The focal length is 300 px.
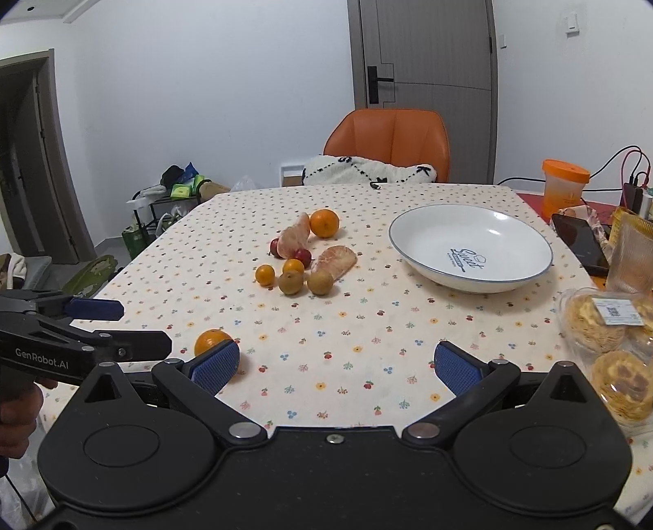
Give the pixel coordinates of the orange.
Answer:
[212,341]

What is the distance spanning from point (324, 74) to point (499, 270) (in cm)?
171.5

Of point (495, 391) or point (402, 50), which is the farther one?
point (402, 50)

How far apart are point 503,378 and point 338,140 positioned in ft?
3.71

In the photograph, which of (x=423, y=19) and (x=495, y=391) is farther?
(x=423, y=19)

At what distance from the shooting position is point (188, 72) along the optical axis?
5.286ft

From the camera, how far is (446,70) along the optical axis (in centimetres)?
145.0

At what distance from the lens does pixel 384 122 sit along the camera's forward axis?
41.45 inches

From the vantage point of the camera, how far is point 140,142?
1.89 metres

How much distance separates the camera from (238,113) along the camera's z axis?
5.748ft

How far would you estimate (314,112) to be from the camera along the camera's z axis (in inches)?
67.51

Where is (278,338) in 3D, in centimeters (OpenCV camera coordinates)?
(-4.6, 6.9, 27.9)

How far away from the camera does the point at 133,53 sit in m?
1.51

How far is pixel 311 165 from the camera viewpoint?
107.6 cm

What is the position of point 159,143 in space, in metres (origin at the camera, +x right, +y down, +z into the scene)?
(-1.241, -0.897, 1.892)

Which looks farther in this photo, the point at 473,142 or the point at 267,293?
the point at 473,142

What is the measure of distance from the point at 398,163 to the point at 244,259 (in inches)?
32.46

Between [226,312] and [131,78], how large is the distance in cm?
237.5
